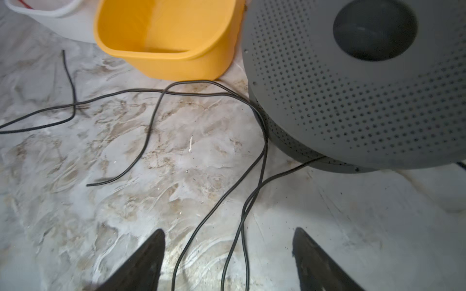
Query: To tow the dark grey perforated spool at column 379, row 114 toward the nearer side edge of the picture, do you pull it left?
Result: no
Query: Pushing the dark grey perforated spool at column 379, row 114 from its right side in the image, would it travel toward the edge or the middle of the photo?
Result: the middle
